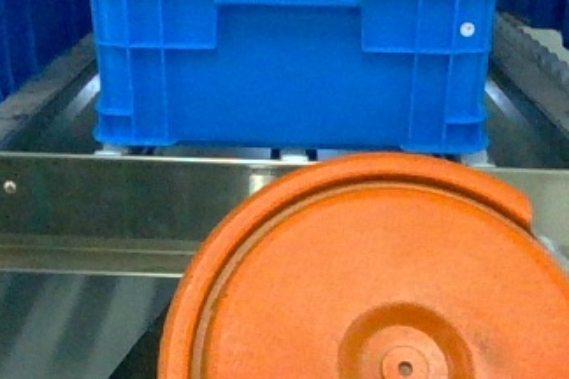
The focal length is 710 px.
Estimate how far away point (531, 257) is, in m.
0.069
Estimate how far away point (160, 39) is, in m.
0.530
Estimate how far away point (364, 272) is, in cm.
6.7
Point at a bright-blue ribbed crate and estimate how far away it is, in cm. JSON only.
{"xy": [281, 27], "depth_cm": 52.5}
